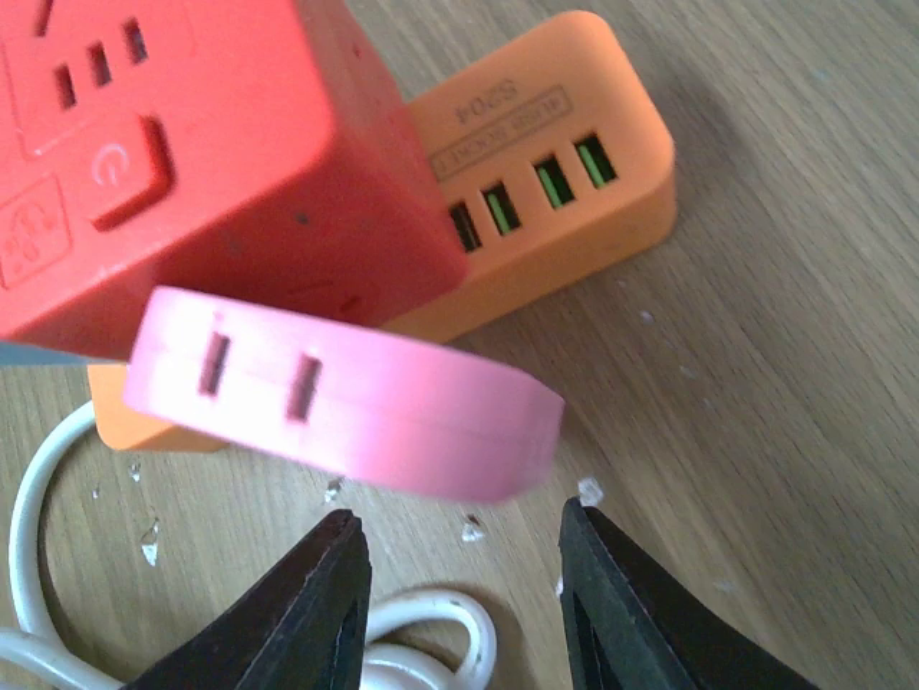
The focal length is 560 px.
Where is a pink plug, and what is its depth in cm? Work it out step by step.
Location: (345, 396)
Endpoints: (326, 470), (359, 328)
Size in pixels = sqrt((359 - 326)^2 + (470 - 328)^2) = 146 px
True size ≈ 1.5 cm
Depth = focal length * true size / size in pixels = 560 * 1.5 / 146 = 5.8 cm
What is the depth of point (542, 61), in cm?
12.3
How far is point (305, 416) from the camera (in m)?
0.062
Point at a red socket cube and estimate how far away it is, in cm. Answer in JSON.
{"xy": [187, 158], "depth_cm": 6.9}
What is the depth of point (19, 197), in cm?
7.7
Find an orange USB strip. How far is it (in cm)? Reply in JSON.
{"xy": [544, 187], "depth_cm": 12.0}
